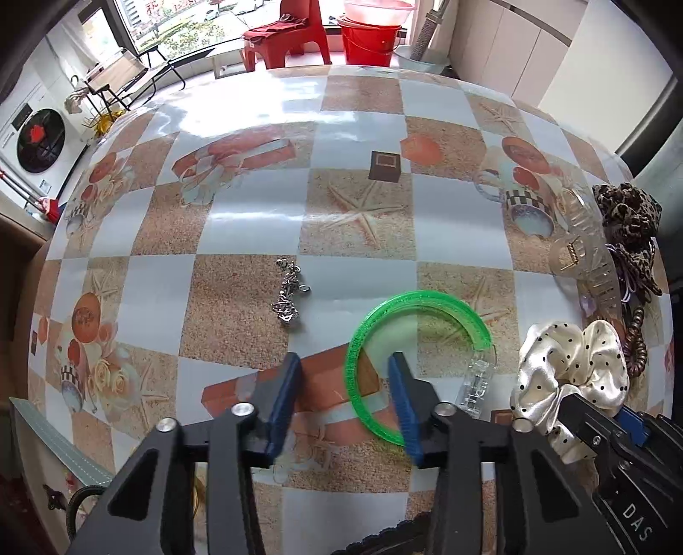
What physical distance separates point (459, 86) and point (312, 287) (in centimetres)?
25.4

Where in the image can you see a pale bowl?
(426, 60)

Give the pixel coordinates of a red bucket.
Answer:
[369,41]

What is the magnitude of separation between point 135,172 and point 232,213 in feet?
0.46

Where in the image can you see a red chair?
[295,31]

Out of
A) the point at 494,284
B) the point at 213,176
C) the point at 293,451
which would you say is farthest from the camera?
the point at 213,176

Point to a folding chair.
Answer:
(115, 74)

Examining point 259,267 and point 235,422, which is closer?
point 235,422

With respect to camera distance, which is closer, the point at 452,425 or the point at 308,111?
the point at 452,425

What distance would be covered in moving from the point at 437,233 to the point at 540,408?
0.12m

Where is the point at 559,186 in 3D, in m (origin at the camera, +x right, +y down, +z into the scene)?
(0.190, -0.092, 0.160)

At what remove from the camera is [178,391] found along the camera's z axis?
123 millimetres

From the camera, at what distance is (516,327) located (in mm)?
132

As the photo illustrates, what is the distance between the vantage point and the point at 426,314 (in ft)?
0.44

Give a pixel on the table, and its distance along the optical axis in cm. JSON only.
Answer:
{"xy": [255, 222], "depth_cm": 15.1}

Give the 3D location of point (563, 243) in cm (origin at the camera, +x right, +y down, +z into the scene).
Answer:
(15.1, -3.3, 13.3)

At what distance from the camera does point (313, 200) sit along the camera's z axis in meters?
0.15

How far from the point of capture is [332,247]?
0.15 m

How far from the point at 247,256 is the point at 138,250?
0.10 metres

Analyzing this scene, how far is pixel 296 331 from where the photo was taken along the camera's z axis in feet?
0.44

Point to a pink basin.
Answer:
(378, 10)

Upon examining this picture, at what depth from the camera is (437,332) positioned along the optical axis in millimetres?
132

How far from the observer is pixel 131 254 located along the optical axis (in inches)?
5.86
